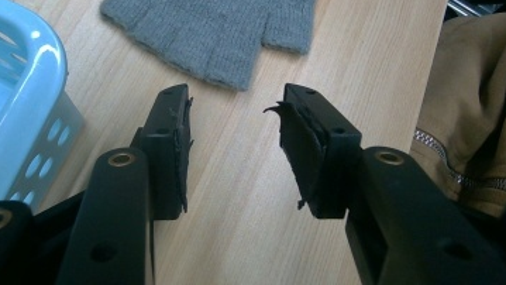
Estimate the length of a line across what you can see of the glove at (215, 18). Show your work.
Actual size ≈ 12.4 cm
Opposite edges: (109, 18), (312, 18)
Apparent size = 312 - 109 = 203 px
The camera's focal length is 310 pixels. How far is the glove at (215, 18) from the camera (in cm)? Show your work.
Depth = focal length × actual size / apparent size = 310 × 12.4 / 203 = 18.9 cm
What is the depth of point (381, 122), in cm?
18.8
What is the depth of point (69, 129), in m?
0.14
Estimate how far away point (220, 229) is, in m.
0.16
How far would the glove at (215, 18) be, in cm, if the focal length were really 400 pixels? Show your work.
Depth = focal length × actual size / apparent size = 400 × 12.4 / 203 = 24.4 cm
